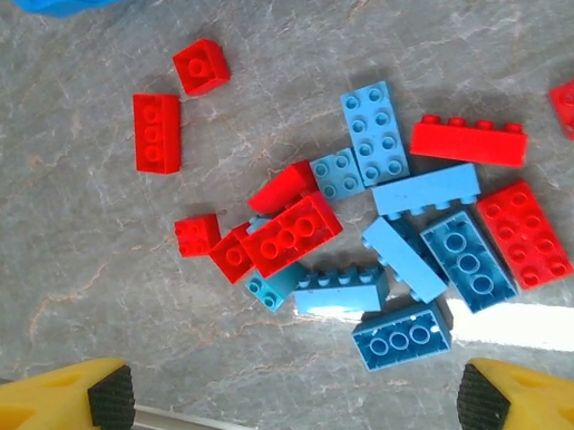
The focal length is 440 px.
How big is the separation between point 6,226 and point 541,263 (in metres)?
0.529

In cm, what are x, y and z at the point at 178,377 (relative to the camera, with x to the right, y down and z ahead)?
(-10.8, 16.3, 43.8)

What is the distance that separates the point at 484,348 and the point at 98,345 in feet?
1.275

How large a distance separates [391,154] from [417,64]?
0.062m

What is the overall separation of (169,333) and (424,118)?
311 millimetres

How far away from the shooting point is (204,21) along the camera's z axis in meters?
0.339

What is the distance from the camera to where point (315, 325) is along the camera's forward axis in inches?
14.16

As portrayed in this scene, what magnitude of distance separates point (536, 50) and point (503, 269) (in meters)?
0.134

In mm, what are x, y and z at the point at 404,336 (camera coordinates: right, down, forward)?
(85, 89, 315)

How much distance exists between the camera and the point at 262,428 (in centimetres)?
40.9

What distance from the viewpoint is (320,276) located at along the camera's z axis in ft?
1.130

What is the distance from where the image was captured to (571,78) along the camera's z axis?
25.2 centimetres

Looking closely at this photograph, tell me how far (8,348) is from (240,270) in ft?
1.320

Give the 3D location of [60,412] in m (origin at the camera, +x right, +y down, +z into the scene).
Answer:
(-0.035, 0.031, 0.068)

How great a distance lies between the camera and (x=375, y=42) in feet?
0.958

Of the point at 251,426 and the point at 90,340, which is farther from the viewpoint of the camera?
the point at 90,340

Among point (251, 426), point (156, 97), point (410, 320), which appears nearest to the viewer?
point (410, 320)

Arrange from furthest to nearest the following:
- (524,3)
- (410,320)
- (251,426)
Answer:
(251,426) > (410,320) > (524,3)

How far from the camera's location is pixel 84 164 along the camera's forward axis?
1.394ft

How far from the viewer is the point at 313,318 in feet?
1.178

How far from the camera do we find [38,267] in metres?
0.489

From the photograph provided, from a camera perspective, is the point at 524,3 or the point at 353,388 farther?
the point at 353,388
